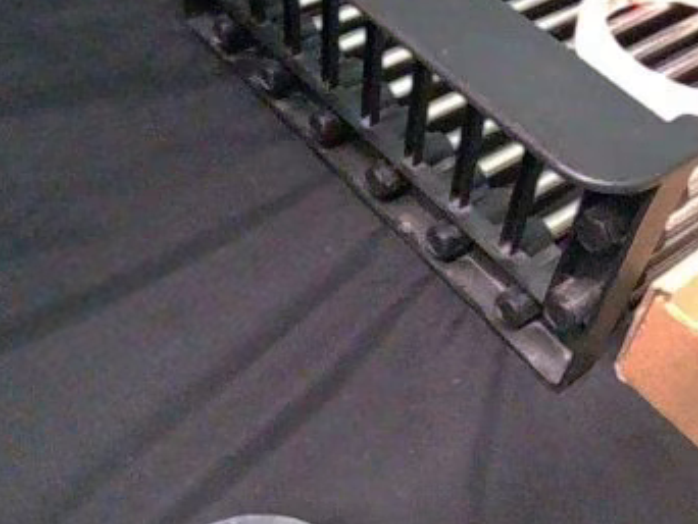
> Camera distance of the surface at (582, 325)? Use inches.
Roughly 8.2 in.
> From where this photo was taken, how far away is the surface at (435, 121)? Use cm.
Roughly 27.3 cm.
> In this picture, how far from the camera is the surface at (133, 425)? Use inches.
Roughly 8.5 in.
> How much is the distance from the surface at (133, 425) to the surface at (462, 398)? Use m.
Roughly 0.089 m.
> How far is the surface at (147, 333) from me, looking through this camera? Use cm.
Roughly 23.5 cm.
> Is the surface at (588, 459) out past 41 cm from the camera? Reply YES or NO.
NO.
